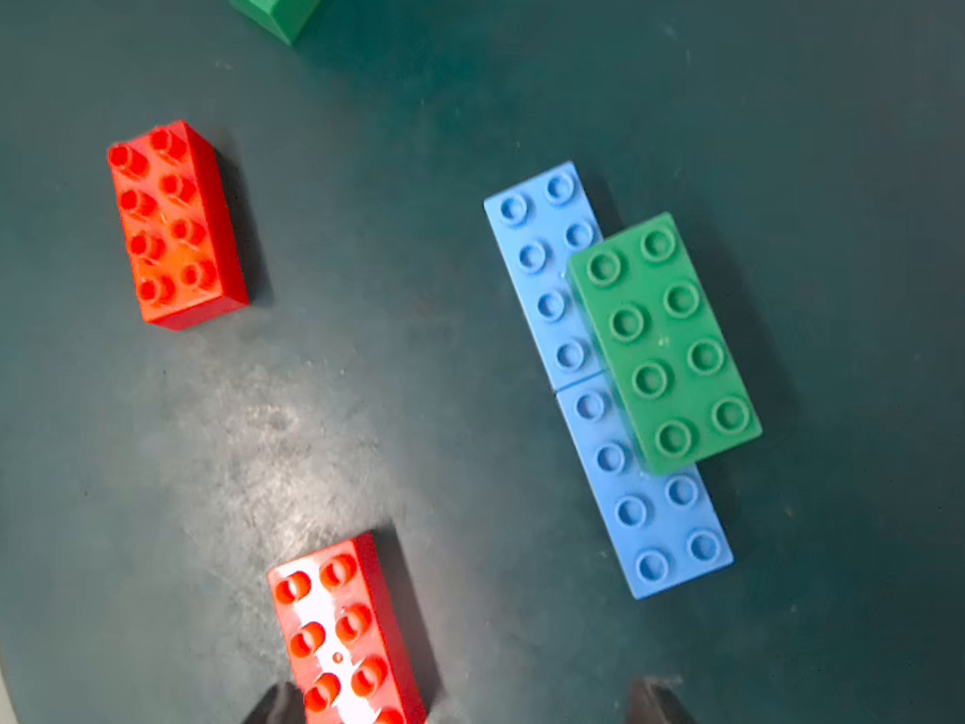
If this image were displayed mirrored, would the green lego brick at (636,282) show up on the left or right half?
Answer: left
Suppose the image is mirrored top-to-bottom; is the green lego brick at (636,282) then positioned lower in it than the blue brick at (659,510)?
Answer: yes
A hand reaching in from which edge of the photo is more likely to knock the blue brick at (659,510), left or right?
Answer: right
